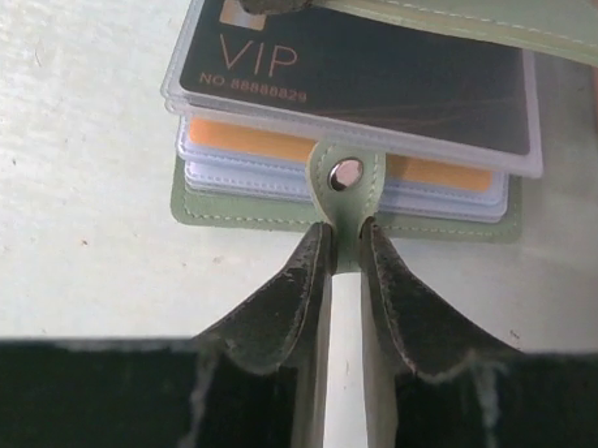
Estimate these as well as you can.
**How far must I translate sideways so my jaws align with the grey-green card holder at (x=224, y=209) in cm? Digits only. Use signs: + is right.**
-3.4

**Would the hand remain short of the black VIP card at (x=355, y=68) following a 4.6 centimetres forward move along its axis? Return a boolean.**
False

